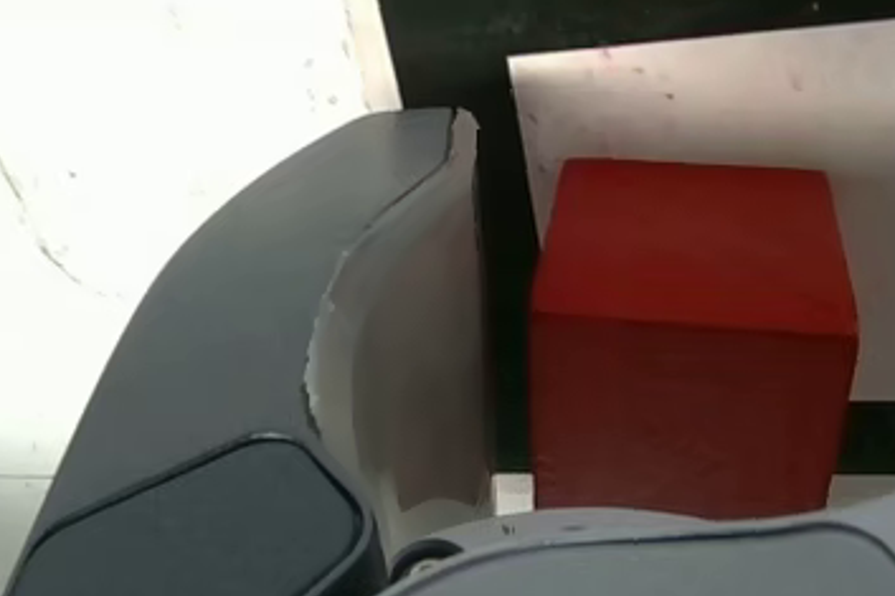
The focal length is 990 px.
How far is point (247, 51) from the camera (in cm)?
15.8
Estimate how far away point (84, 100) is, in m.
0.169
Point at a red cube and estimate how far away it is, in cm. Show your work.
Location: (693, 338)
Opposite edges: (530, 331), (856, 349)
Size in pixels = √((856 - 530)² + (349 - 331)²) = 326 px
True size ≈ 4.0 cm
Depth = focal length × true size / size in pixels = 990 × 4.0 / 326 = 12.1 cm
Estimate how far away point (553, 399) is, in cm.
13.1
